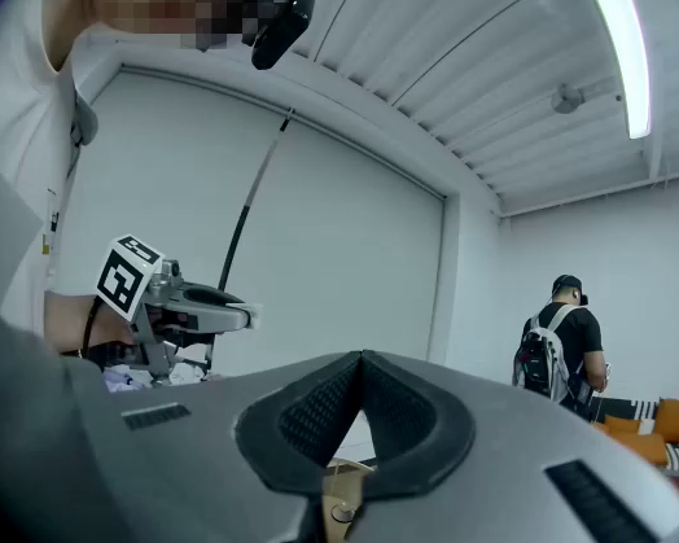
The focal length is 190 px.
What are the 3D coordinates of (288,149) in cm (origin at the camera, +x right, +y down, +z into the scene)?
(-40.5, -90.4, 130.4)

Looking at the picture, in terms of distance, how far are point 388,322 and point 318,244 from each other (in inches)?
33.26

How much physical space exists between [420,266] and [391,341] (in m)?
0.74

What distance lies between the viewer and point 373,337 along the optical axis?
4.960 feet

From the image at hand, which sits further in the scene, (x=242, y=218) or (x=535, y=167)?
(x=535, y=167)

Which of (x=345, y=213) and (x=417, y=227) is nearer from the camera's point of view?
(x=345, y=213)

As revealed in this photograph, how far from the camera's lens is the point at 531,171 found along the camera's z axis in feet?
4.53

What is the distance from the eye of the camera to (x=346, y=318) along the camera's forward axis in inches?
56.39

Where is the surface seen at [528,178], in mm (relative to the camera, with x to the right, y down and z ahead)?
(2142, -1043, 1490)

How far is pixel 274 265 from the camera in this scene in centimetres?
126.0

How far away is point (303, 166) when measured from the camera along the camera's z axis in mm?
1349

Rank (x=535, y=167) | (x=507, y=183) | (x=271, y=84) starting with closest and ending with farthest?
(x=271, y=84), (x=535, y=167), (x=507, y=183)

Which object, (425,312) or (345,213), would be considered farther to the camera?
(425,312)

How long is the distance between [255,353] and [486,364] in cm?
247.1

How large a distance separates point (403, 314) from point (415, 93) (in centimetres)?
187.7

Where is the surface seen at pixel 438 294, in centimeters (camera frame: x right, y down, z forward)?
(97.5, 24.5, 178.9)

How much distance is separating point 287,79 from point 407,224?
1.58m

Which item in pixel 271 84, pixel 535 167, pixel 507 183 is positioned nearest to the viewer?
pixel 271 84

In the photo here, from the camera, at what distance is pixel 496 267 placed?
6.721 feet

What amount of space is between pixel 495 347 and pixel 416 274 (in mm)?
1563

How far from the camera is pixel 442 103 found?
1.13 meters

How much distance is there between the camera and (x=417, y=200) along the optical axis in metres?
1.78

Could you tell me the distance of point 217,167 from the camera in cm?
112.4
